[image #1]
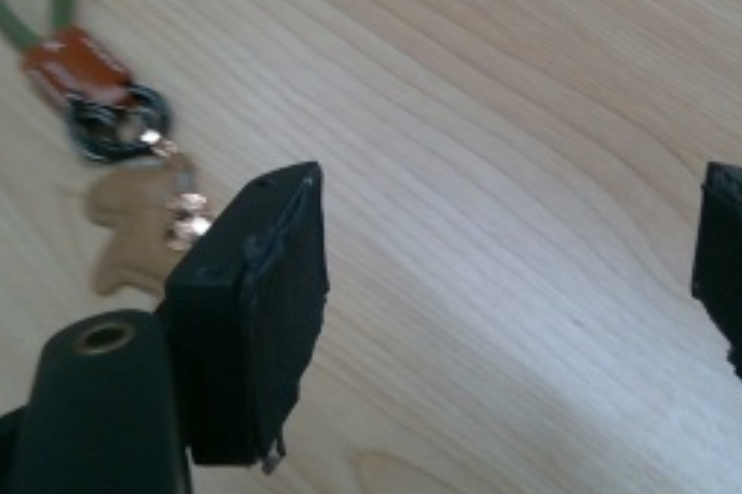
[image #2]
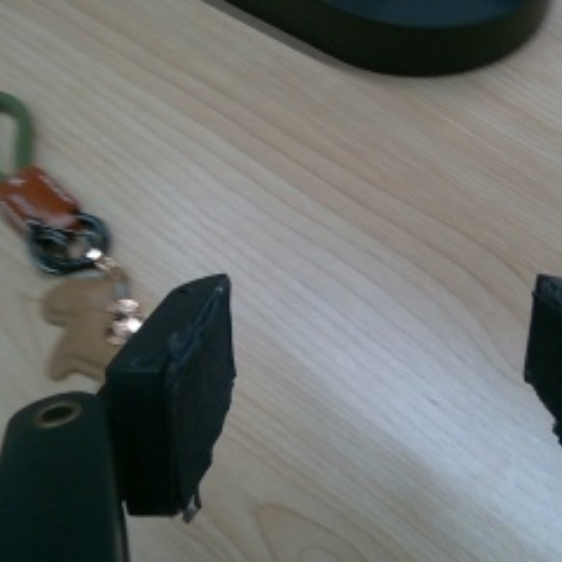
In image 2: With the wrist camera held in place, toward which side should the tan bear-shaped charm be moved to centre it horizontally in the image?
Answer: right
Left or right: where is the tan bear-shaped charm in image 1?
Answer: left
